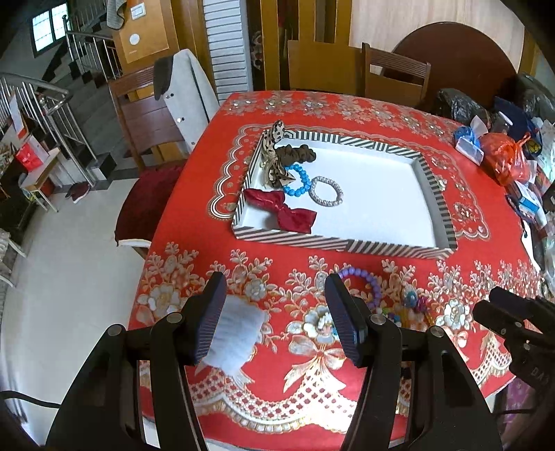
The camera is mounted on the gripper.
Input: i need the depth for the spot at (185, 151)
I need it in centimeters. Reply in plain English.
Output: The range from the camera to the spot at (185, 151) is 101.5 cm.
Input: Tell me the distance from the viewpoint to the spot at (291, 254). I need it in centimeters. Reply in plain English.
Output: Along the camera's viewing axis, the spot at (291, 254) is 27.9 cm out.
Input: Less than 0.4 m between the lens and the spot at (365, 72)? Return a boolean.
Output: false
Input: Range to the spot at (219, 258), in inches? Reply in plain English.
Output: Along the camera's viewing axis, the spot at (219, 258) is 11.0 in out.
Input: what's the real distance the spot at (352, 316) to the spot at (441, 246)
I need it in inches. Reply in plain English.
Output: The vector from the spot at (352, 316) to the spot at (441, 246) has a length of 11.6 in.
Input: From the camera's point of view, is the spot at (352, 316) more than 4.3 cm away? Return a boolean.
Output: true
